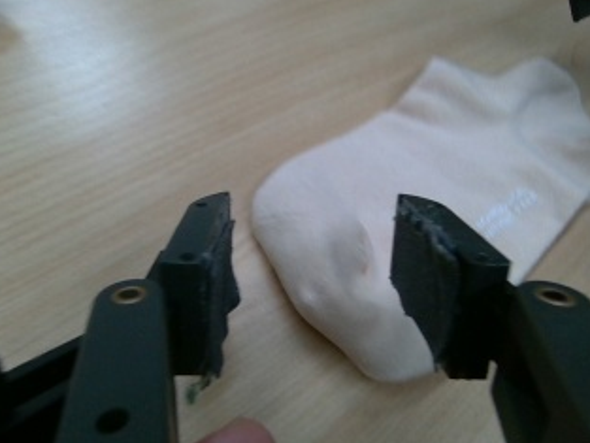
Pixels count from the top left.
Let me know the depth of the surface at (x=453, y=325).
7.7 cm.

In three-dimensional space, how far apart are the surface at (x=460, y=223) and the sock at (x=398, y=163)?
7.9 cm.

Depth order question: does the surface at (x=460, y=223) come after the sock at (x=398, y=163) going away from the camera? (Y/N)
N.

